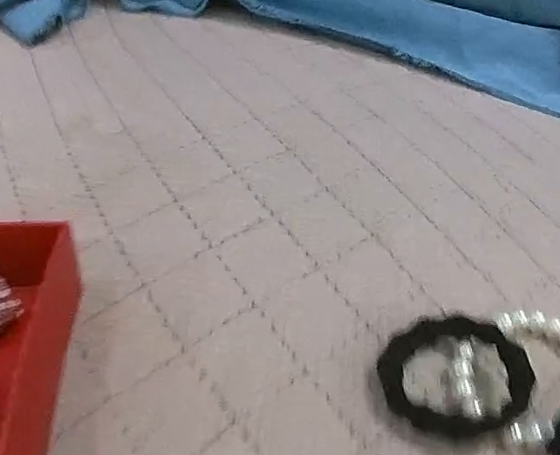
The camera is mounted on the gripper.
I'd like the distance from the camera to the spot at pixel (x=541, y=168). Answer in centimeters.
30.2
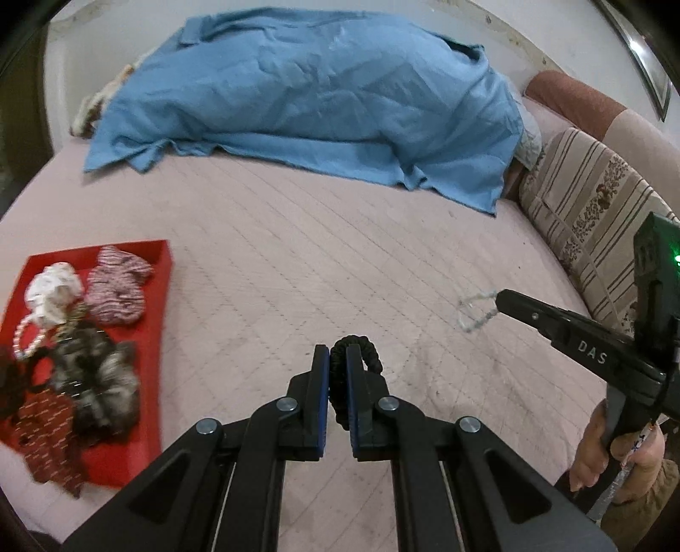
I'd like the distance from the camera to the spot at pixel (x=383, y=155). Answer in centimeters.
48.8
